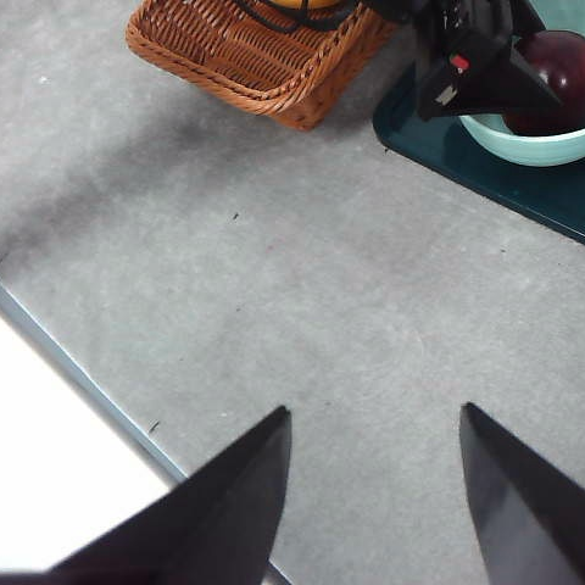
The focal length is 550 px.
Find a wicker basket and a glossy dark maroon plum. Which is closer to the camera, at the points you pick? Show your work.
Wicker basket: at (305, 90), depth ≈ 36.0 cm
Glossy dark maroon plum: at (562, 55), depth ≈ 31.3 cm
Compare the depths: 31.3 < 36.0
Closer to the camera: glossy dark maroon plum
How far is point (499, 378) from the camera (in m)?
0.313
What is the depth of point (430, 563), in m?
0.285
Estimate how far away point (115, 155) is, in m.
0.469
